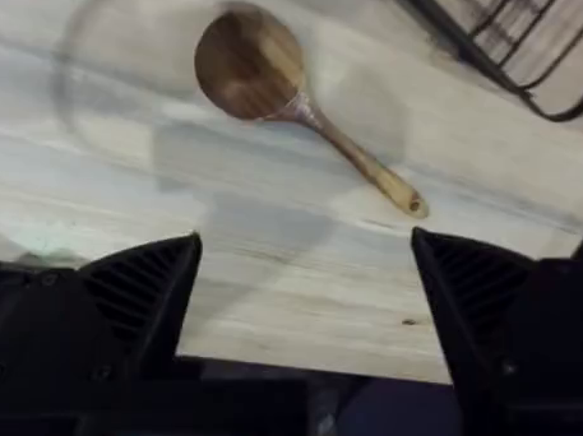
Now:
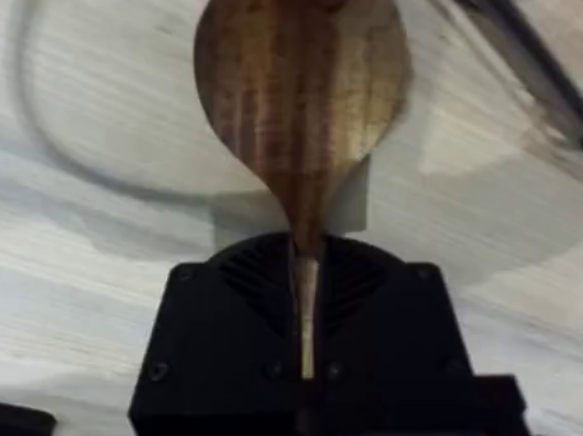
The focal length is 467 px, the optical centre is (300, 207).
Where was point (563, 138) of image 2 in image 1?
[449, 56]
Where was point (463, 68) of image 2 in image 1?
[391, 22]
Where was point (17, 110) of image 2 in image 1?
[166, 69]
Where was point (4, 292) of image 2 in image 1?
[148, 192]
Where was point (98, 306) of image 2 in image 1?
[203, 197]
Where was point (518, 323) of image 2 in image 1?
[452, 182]
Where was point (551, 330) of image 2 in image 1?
[473, 186]
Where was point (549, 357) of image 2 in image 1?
[476, 207]
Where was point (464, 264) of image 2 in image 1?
[412, 142]
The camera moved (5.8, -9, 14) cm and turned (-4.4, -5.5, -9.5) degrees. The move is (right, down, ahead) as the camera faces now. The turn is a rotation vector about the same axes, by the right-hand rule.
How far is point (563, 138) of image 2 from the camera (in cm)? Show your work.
In image 1: (449, 56)
Lens distortion: small
Without the rotation = (449, 56) rotated by (4.4, 5.5, 9.5) degrees = (533, 41)
Shift in y = 41 - 138 = -97 px
Pixels from centre = 41 - 207 = -166 px
Depth = (focal length × move down - pixels from centre × move ahead) / shift = (467 × (-9) - (-166) × 14) / (-97) = (-4203 - (-2324)) / (-97) = -1879 / (-97) = 19.4 cm
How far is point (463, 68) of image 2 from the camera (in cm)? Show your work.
In image 1: (391, 22)
Lens distortion: small
Without the rotation = (391, 22) rotated by (4.4, 5.5, 9.5) degrees = (477, -4)
Shift in y = -4 - 68 = -72 px
Pixels from centre = -4 - 207 = -211 px
Depth = (focal length × move down - pixels from centre × move ahead) / shift = (467 × (-9) - (-211) × 14) / (-72) = (-4203 - (-2954)) / (-72) = -1249 / (-72) = 17.3 cm
